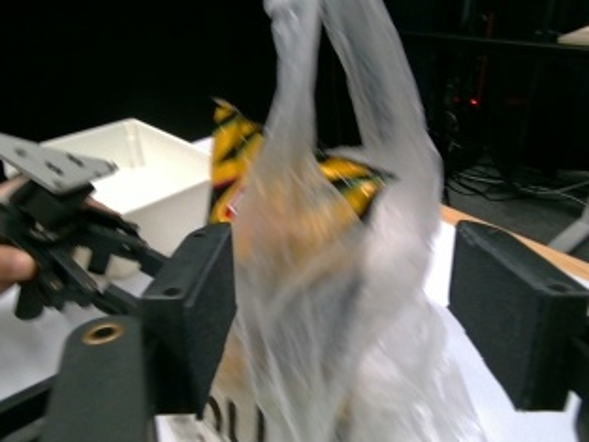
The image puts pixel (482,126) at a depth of 2.041 m.
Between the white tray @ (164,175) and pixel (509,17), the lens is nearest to the white tray @ (164,175).
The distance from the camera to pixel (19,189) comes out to 0.307 m.
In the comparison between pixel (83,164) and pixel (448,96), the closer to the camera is pixel (83,164).
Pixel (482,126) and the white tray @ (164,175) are 1.860 m apart.
